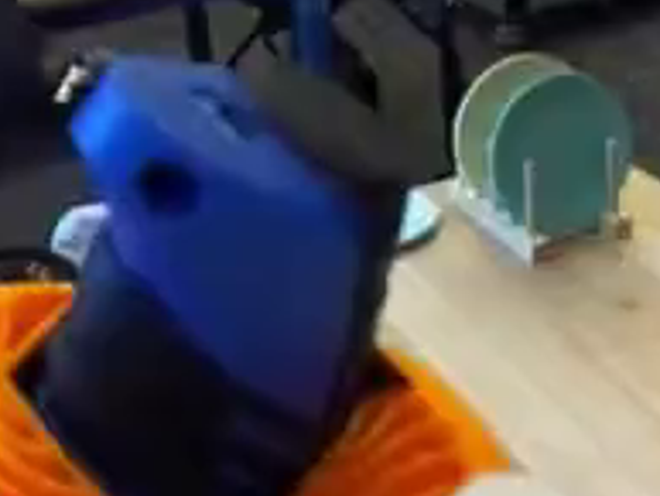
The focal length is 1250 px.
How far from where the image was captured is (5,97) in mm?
2154

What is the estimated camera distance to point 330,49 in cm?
259.6

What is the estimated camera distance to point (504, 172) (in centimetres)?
91.7

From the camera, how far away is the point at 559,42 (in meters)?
4.11

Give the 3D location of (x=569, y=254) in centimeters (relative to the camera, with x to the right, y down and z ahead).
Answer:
(16.9, 0.5, 92.3)

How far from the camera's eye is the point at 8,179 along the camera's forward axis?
2.12 metres

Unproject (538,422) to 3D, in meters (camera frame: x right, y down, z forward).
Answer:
(0.120, 0.102, 0.746)

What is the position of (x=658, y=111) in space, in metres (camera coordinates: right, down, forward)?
(0.890, -0.375, 3.557)

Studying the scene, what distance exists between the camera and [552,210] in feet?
3.04

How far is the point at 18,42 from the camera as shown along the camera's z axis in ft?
7.05

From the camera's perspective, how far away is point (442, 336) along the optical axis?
0.84 metres

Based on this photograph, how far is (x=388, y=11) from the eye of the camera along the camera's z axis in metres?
4.20
